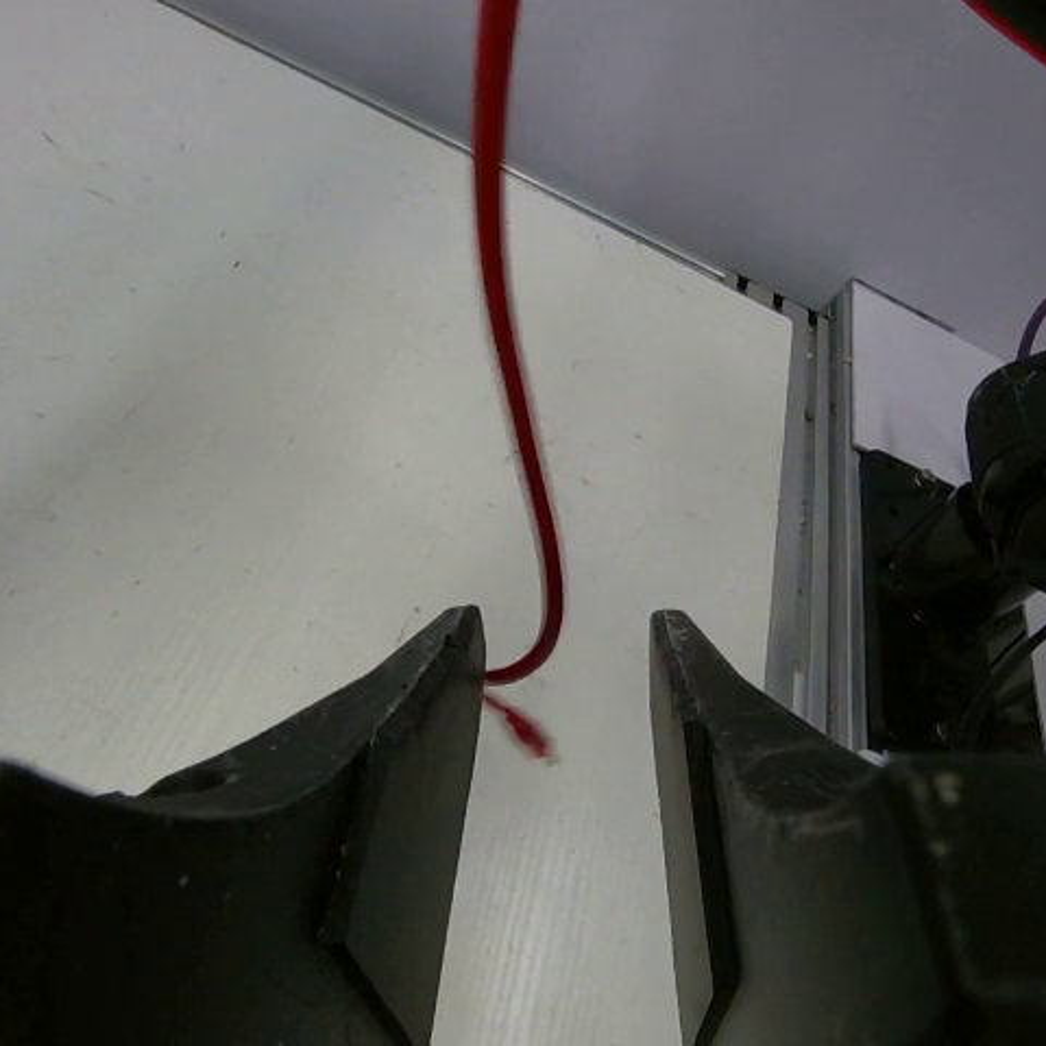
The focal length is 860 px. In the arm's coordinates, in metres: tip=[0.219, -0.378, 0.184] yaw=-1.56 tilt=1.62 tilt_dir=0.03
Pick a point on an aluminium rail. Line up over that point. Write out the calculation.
Aluminium rail: at (807, 545)
Where the gripper would land: (373, 919)
Gap right in the image ≈ 0.195 m
Gap up in the image ≈ 0.216 m
Image right, in the arm's axes = (cos(yaw), sin(yaw)) = (cos(-1.56), sin(-1.56)) = (0.011, -1.000)
Image up, in the arm's axes = (-sin(yaw), cos(yaw)) = (1.000, 0.011)
Move = gap right * image right + gap up * image up = 0.195 * (0.011, -1.000) + 0.216 * (1.000, 0.011) = (0.218, -0.193) m
Goal = tip + move = (0.219, -0.378) + (0.218, -0.193) = (0.437, -0.571) m
Distance to move = sqrt(0.218^2 + (-0.193)^2) = 0.291 m
Lined up before moving (within 0.02 m)? 0.291 >= 0.02, so no
